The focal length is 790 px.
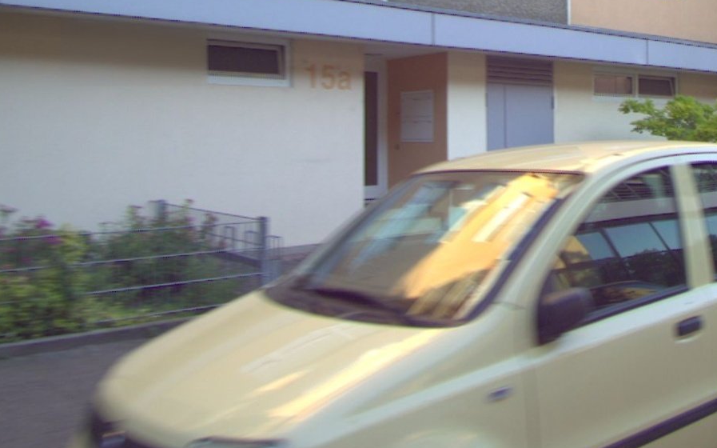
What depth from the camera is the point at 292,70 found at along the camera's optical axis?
32.3 feet

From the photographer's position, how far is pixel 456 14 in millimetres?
10103

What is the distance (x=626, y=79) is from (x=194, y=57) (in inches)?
302

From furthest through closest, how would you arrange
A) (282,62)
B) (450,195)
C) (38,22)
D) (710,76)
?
(710,76)
(282,62)
(38,22)
(450,195)

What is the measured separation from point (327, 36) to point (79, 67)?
2860mm

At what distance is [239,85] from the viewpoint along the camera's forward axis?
950cm

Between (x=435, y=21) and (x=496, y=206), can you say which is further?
(x=435, y=21)

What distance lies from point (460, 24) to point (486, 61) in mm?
1388

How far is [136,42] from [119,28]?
223 millimetres

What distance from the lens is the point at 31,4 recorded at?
7.54 meters

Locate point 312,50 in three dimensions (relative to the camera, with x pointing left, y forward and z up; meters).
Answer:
(0.57, 9.95, 2.09)

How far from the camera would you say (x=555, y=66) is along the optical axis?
12.2 meters

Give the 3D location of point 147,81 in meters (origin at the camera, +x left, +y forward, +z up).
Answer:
(2.26, 8.93, 1.51)

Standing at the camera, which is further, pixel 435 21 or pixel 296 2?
pixel 435 21

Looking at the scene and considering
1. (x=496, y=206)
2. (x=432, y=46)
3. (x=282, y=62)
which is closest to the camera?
(x=496, y=206)

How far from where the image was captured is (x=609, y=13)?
498 inches

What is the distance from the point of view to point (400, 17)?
9629mm

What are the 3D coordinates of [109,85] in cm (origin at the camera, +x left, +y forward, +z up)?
(259, 872, 143)

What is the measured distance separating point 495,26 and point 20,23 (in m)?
5.67

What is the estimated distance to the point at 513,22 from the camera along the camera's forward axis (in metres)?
10.6

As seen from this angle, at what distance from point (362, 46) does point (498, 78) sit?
95.4 inches

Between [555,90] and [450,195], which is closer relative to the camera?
[450,195]

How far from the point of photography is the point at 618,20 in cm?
1278
